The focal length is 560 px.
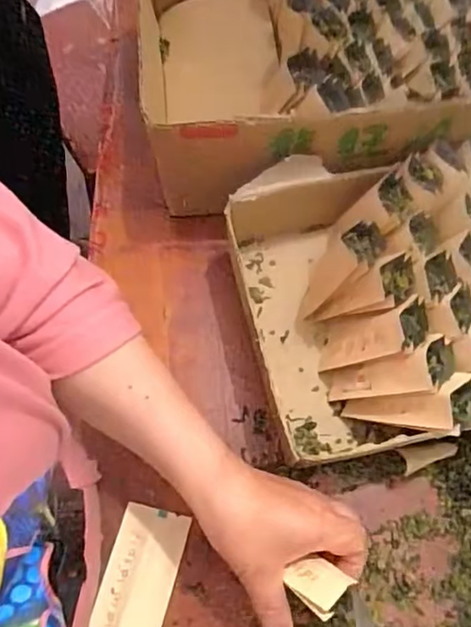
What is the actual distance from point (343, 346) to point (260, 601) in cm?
19.6

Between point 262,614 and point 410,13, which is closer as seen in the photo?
point 262,614

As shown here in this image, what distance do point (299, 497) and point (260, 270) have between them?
0.219 meters

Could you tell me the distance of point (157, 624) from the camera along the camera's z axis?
418mm

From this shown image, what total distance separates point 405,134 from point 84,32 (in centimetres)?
77.7

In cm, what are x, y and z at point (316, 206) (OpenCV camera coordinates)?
(7.4, -9.7, 50.7)

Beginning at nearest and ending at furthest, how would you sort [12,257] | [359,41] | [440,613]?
[12,257] → [440,613] → [359,41]

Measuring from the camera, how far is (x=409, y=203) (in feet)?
1.426

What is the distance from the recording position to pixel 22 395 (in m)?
0.311

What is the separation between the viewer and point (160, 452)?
360 millimetres

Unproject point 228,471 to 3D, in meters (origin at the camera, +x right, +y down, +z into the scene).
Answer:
(-0.004, 0.101, 0.359)

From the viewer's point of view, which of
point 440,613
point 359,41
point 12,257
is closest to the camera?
point 12,257

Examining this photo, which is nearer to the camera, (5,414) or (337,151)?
(5,414)

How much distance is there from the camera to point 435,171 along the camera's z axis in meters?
0.436

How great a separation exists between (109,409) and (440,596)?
11.55 inches

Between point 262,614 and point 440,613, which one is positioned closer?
point 262,614

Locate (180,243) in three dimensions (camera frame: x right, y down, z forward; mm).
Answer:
(-50, -66, 536)

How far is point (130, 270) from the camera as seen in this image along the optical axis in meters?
0.530

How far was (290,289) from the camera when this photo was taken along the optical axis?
50.5cm

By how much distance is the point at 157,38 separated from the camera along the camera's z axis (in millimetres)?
572

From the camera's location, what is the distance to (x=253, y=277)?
514 millimetres

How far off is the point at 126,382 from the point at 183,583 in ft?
0.596

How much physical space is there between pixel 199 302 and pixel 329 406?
154 mm
